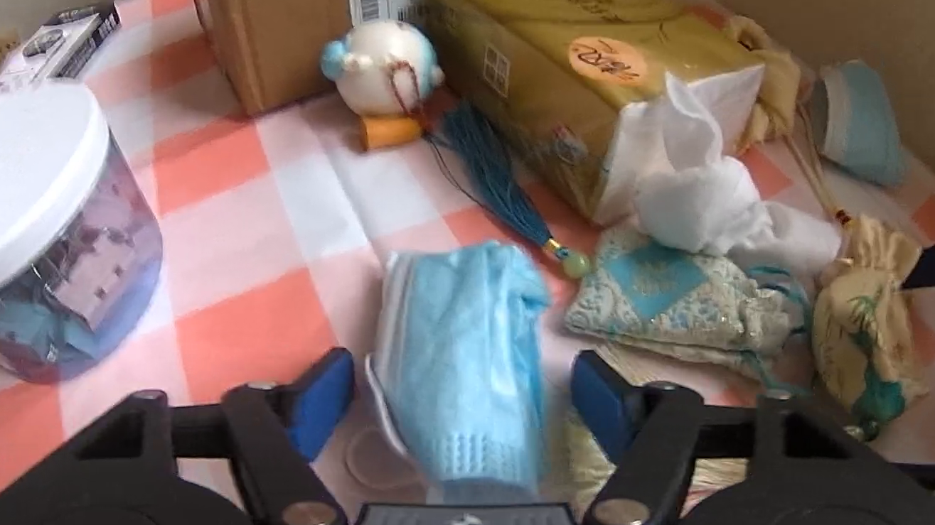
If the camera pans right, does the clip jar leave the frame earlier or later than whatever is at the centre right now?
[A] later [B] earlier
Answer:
B
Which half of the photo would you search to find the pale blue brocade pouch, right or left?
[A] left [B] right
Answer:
B
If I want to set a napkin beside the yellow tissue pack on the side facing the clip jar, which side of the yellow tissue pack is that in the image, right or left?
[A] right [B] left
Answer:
B
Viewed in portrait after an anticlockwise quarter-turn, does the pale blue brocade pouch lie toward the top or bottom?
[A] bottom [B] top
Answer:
B
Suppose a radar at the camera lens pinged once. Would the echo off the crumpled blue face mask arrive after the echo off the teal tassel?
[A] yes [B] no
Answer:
B
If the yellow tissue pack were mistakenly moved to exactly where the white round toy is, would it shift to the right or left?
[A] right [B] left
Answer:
B
